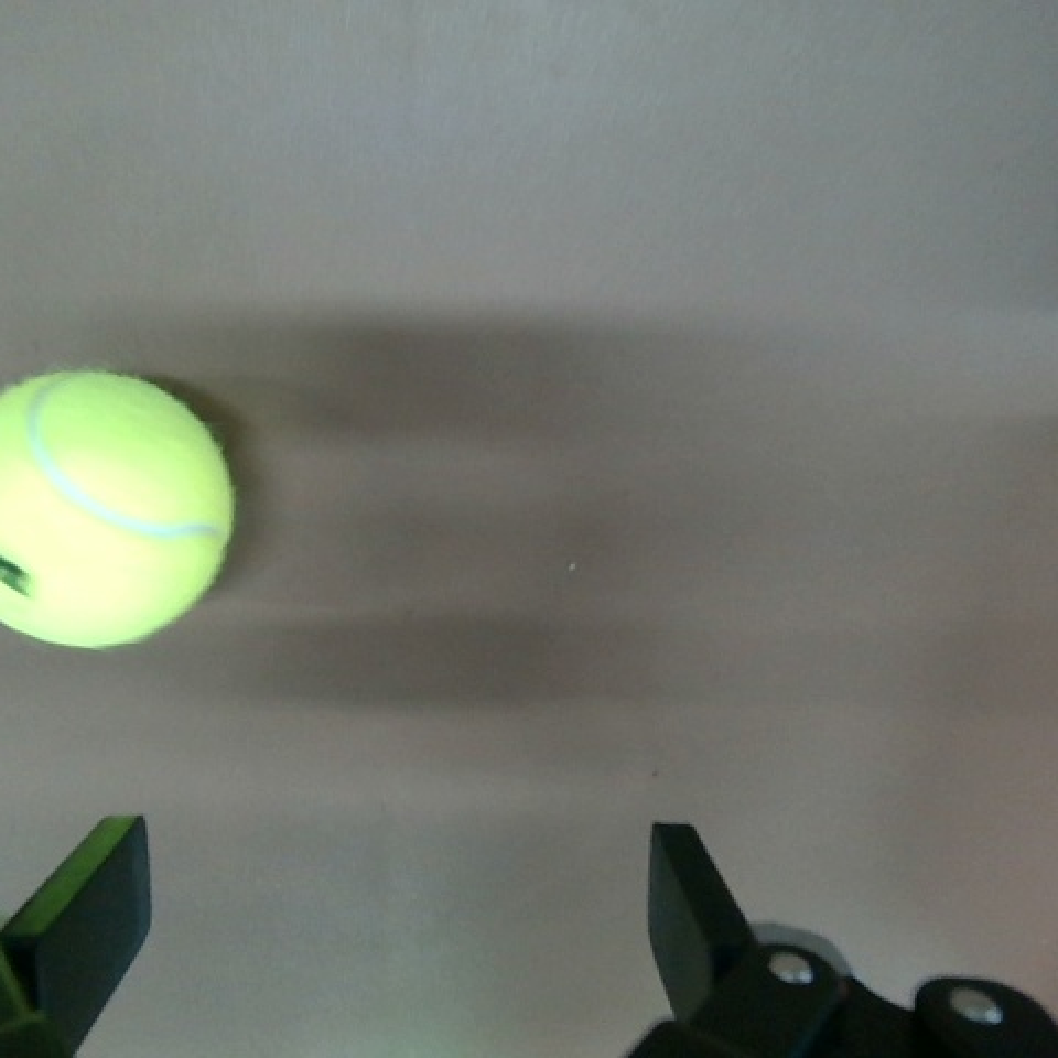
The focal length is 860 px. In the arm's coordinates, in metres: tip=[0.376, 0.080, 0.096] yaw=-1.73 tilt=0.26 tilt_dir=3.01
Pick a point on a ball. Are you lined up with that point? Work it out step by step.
Ball: pixel (84, 505)
Spot straight below the gripper: (421, 606)
Gap right in the image ≈ -0.068 m
Gap up in the image ≈ 0.056 m
Image right, in the arm's axes = (cos(yaw), sin(yaw)) = (cos(-1.73), sin(-1.73)) = (-0.159, -0.987)
Image up, in the arm's axes = (-sin(yaw), cos(yaw)) = (0.987, -0.159)
Move = gap right × image right + gap up × image up = -0.068 × (-0.159, -0.987) + 0.056 × (0.987, -0.159) = (0.066, 0.058) m
Goal = tip + move = (0.376, 0.080) + (0.066, 0.058) = (0.442, 0.138) m
Distance to move = √(0.066² + 0.058²) = 0.088 m
Lined up (within 0.02 m)? 0.088 ≥ 0.02, so no
